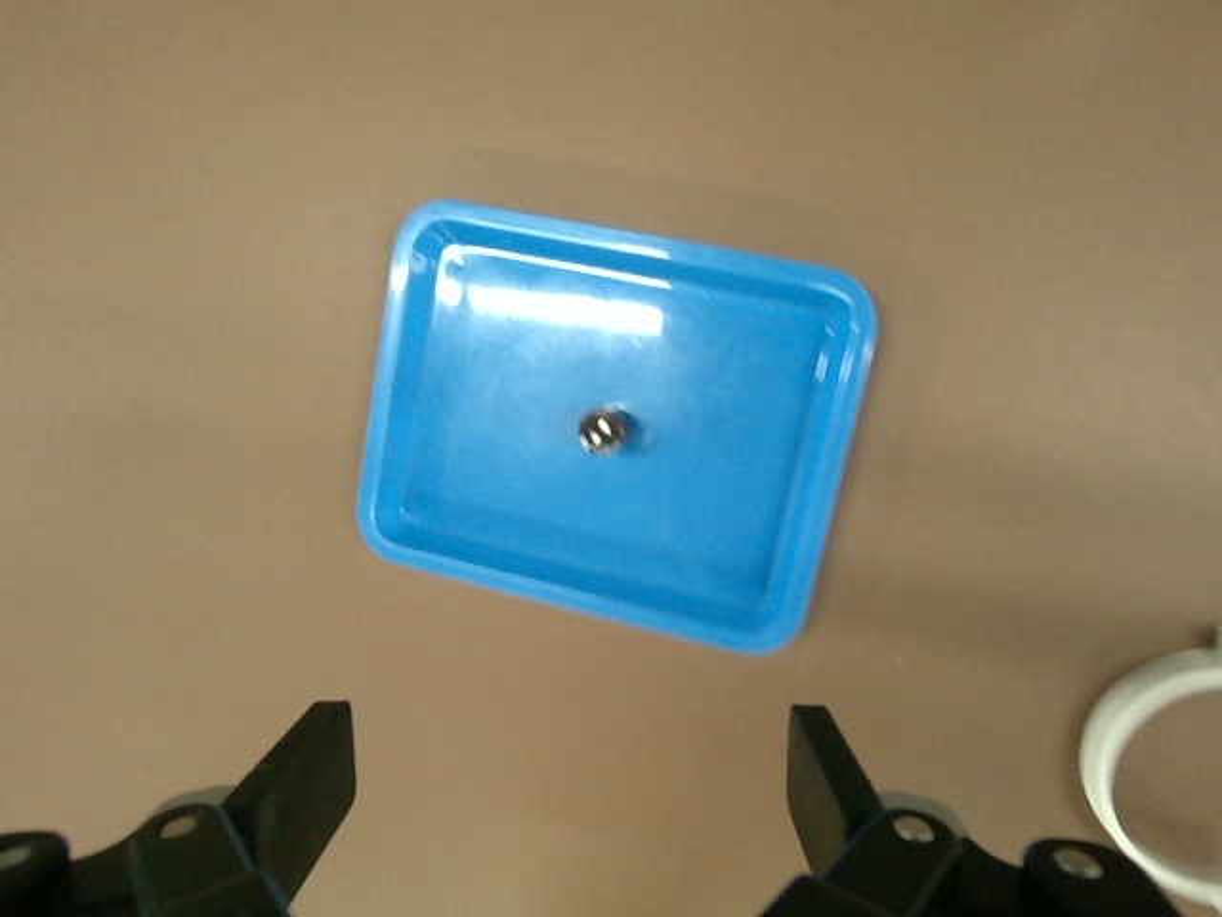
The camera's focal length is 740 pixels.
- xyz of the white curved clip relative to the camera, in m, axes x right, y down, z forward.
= (0.373, 0.135, 0.478)
